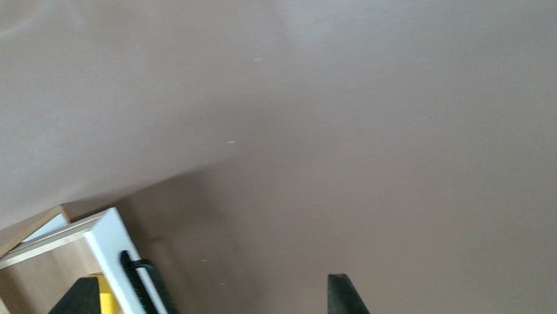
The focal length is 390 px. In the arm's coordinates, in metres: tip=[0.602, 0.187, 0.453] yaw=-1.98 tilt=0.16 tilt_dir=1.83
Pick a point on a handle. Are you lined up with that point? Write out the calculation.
Handle: at (132, 266)
Going straight down, the gripper lands at: (266, 116)
Offset right in the image ≈ -0.174 m
Offset up in the image ≈ -0.182 m
Image right, in the arm's axes = (cos(yaw), sin(yaw)) = (cos(-1.98), sin(-1.98)) = (-0.398, -0.917)
Image up, in the arm's axes = (-sin(yaw), cos(yaw)) = (0.917, -0.398)
Move = offset right * image right + offset up * image up = -0.174 * (-0.398, -0.917) + (-0.182) * (0.917, -0.398) = (-0.098, 0.232) m
Goal = tip + move = (0.602, 0.187) + (-0.098, 0.232) = (0.504, 0.419) m
Length of the move = sqrt((-0.098)^2 + 0.232^2) = 0.252 m
Lined up (within 0.02 m)? 0.252 >= 0.02, so no
